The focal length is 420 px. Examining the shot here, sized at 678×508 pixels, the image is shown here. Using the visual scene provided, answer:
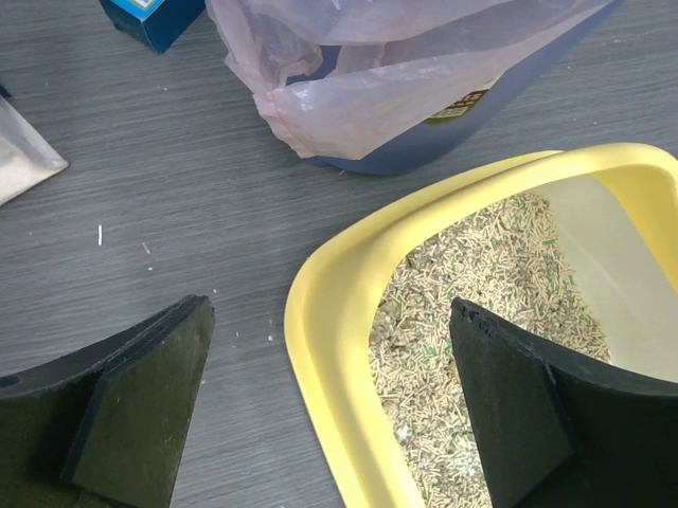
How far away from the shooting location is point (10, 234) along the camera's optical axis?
33.1 cm

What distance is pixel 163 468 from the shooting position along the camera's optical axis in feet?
0.35

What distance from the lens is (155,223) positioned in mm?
346

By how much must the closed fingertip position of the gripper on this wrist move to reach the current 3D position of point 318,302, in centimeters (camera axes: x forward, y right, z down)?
(9.9, -1.0, 0.9)

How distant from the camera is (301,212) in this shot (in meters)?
0.36

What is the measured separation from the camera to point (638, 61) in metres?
0.43

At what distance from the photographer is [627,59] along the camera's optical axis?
1.413 feet

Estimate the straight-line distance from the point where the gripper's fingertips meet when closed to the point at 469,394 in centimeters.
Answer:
5.4

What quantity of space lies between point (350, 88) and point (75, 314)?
0.30 meters

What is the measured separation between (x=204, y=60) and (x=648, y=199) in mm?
369

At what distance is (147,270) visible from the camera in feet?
1.11

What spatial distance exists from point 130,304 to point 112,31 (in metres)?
0.25

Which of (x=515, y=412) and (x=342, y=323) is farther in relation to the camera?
(x=342, y=323)

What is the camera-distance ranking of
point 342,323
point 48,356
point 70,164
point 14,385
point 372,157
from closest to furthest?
1. point 14,385
2. point 342,323
3. point 372,157
4. point 48,356
5. point 70,164

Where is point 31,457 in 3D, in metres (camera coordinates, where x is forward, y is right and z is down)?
(0.061, -0.046, 0.030)

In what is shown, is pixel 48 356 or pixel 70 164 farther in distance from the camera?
pixel 70 164

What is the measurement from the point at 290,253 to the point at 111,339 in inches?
10.09

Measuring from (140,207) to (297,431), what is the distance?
0.737 ft

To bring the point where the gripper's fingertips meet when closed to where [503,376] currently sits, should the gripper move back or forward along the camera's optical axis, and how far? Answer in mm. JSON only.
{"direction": "back", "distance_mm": 48}

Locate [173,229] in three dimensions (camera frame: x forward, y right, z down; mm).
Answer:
(347, -139, -23)

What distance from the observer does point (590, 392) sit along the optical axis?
0.223ft

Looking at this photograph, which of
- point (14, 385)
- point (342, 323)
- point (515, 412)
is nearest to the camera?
point (14, 385)

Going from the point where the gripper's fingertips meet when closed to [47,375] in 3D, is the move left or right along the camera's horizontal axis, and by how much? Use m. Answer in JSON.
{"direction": "left", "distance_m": 0.051}

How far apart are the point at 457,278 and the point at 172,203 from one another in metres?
0.24

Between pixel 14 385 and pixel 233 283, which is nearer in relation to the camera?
pixel 14 385

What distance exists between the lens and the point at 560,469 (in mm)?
76

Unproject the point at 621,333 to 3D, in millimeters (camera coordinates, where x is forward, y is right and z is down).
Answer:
(362, 248, 69)
